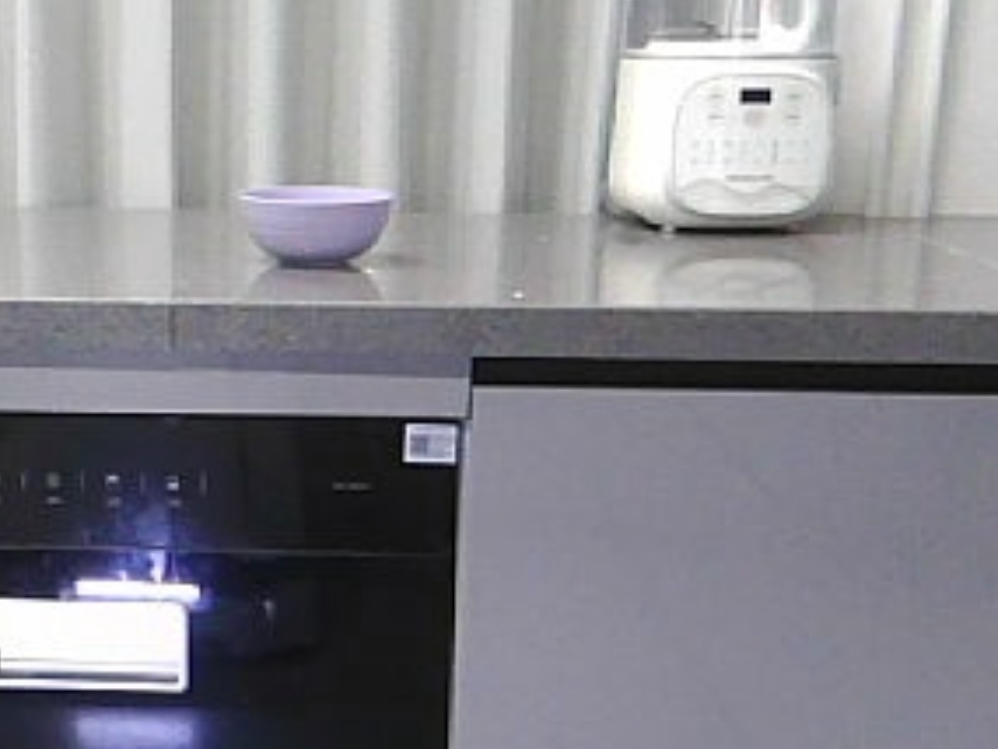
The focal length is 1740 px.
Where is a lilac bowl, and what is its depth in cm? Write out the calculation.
Pixel: (299, 222)
Edges: (246, 225), (383, 225)
Size in pixels = 383 - 246 = 137 px
True size ~ 11.3 cm
Distance from the camera = focal length * true size / size in pixels = 1740 * 11.3 / 137 = 143.5 cm
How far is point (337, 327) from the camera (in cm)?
128.2
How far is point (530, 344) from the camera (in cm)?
127.6
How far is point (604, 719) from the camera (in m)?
1.372
